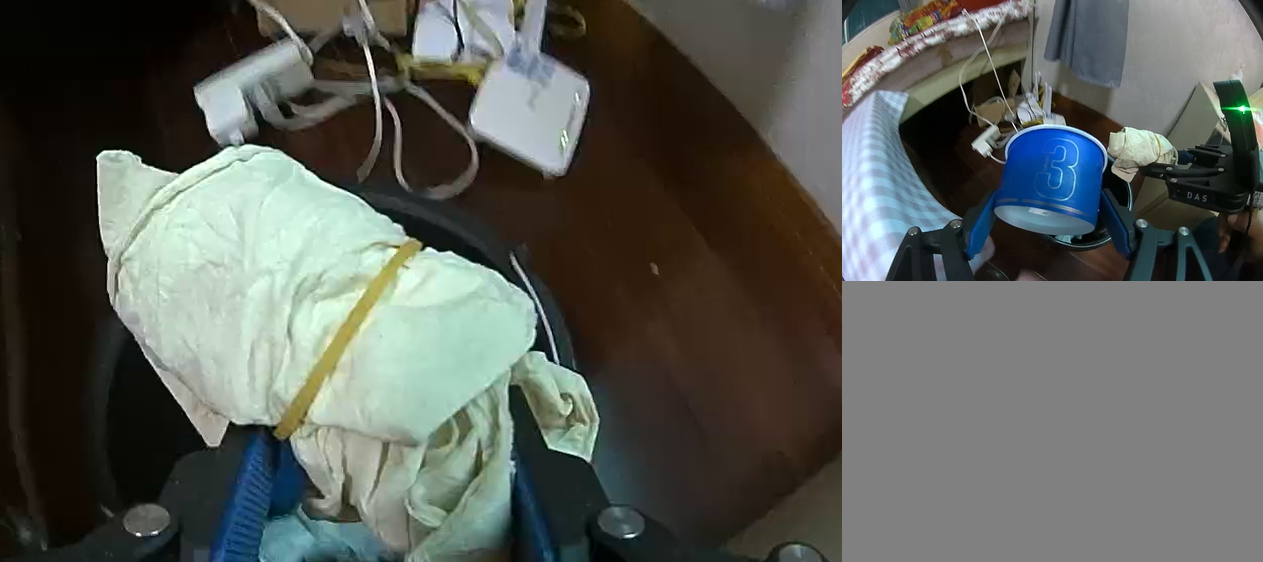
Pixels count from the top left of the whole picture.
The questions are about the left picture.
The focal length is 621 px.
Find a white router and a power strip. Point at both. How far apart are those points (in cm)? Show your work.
White router: at (529, 112), depth ≈ 63.2 cm
Power strip: at (251, 87), depth ≈ 66.2 cm
Offset in the image plane ≈ 30.2 cm
Depth offset = 66.2 − 63.2 = 3.0 cm
Total distance = √(offset in the image plane² + depth offset²) = √(30.2² + 3.0²) = 30.3 cm
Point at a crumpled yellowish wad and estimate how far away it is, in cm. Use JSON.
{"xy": [312, 324], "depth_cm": 9.5}
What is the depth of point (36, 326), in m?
0.549
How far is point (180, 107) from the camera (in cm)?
72.1
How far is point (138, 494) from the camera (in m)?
0.280
